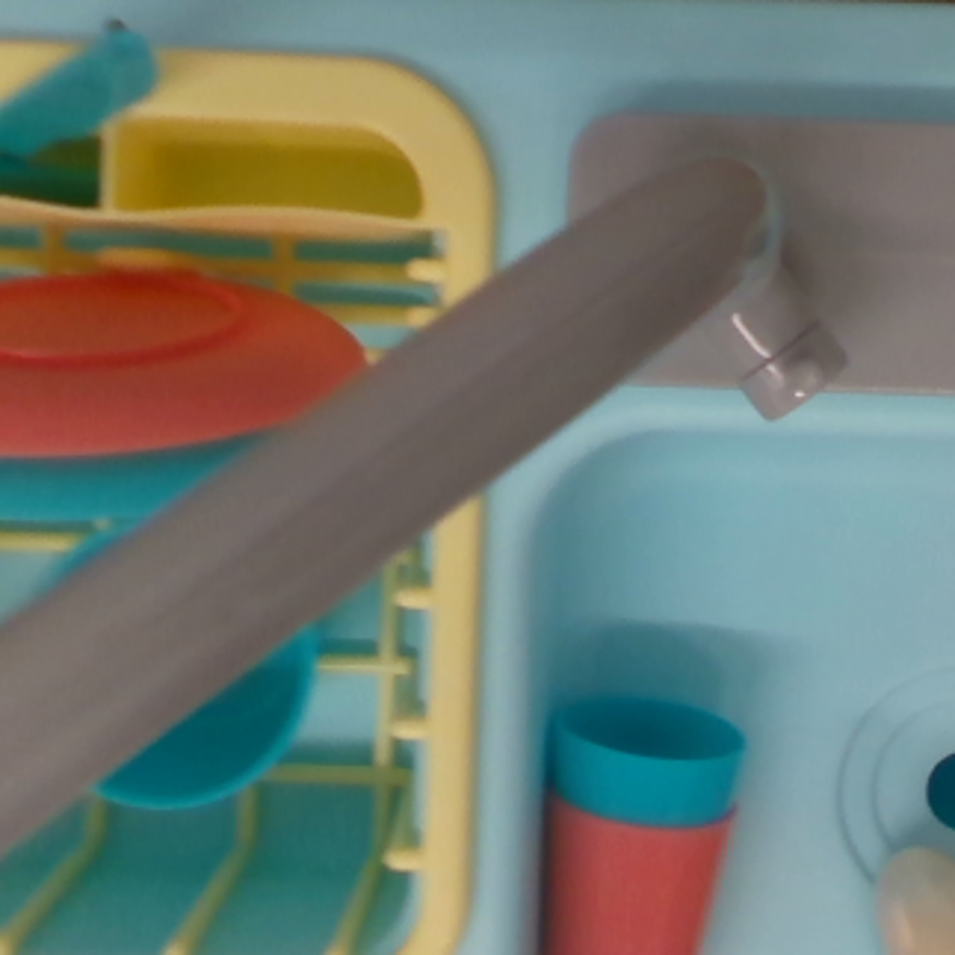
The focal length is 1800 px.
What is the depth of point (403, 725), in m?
0.342
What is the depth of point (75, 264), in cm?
37.7
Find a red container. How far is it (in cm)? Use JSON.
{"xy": [625, 885], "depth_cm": 37.3}
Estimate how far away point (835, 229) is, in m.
0.327
